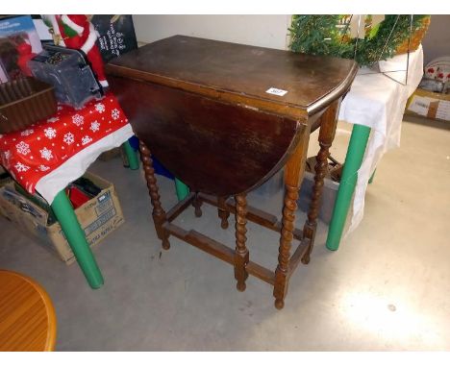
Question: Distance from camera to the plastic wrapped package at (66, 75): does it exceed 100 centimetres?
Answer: Yes

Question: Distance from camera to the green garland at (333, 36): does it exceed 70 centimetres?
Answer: Yes

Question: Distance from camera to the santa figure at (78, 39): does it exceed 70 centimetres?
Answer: Yes

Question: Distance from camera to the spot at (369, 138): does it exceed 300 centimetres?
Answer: No

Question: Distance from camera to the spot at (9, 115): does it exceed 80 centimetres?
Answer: Yes

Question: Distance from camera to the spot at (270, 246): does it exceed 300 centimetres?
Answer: No

